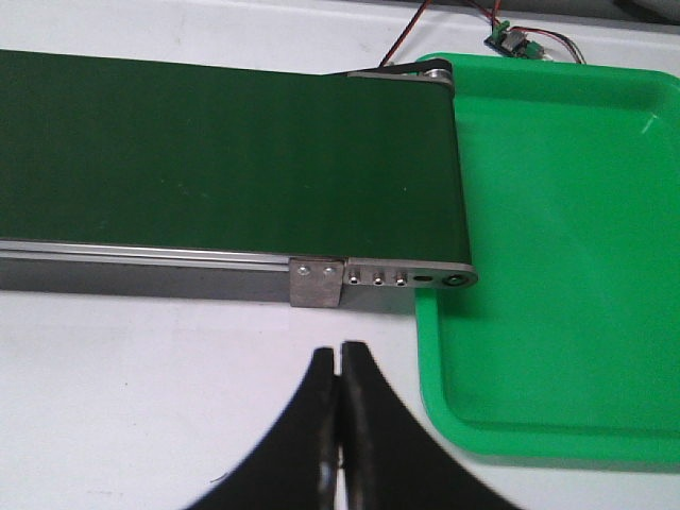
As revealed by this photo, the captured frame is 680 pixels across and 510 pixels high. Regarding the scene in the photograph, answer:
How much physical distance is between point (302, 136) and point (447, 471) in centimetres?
29.9

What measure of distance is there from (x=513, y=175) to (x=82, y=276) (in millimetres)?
331

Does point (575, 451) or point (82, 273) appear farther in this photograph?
point (82, 273)

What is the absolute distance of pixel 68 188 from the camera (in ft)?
1.021

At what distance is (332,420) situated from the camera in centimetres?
8.2

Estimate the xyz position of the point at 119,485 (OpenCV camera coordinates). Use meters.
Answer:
(-0.123, 0.137, 0.299)

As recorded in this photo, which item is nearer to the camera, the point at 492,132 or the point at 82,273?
the point at 82,273

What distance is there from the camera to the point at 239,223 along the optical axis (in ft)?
1.016

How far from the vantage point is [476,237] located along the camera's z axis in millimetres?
397

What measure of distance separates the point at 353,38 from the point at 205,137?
0.232m

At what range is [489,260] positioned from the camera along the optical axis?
1.272 feet

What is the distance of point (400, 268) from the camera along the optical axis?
1.002ft

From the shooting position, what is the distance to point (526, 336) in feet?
1.178

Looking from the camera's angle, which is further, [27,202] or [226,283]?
[226,283]

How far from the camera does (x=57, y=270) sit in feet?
1.070

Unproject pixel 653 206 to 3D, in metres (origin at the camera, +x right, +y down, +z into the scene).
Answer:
(0.256, -0.029, 0.425)

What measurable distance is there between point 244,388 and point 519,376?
17.8 centimetres

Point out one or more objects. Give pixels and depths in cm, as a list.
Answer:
- bright green tray (574, 267): 39.0 cm
